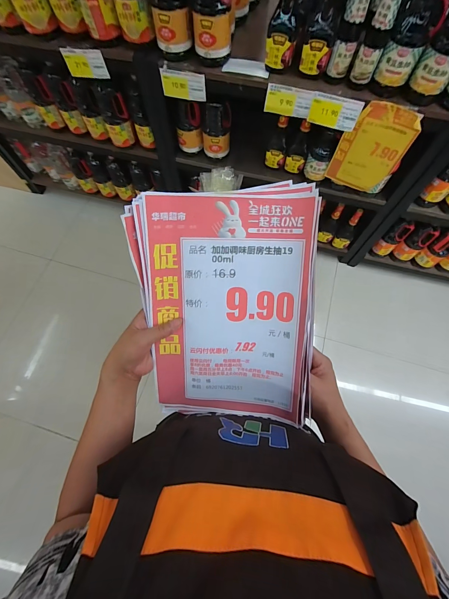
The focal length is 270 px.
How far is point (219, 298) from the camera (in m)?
0.33
